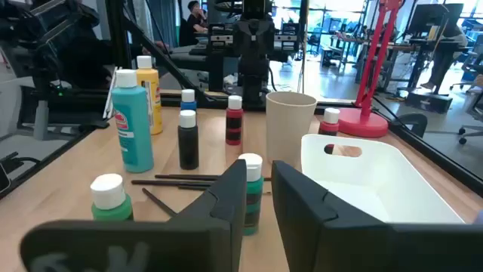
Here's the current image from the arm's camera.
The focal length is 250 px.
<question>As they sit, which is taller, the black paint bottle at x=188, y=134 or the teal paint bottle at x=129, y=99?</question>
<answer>the teal paint bottle</answer>
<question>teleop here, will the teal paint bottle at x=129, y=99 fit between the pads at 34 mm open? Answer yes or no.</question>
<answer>no</answer>
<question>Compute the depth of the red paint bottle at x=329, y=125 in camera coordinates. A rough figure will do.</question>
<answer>~444 mm</answer>
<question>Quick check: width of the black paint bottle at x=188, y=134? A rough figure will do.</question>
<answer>~32 mm</answer>
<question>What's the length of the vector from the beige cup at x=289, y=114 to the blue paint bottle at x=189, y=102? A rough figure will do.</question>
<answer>~218 mm</answer>
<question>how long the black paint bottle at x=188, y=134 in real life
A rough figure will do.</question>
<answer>~102 mm</answer>
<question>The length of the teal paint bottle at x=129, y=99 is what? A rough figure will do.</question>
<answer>~163 mm</answer>
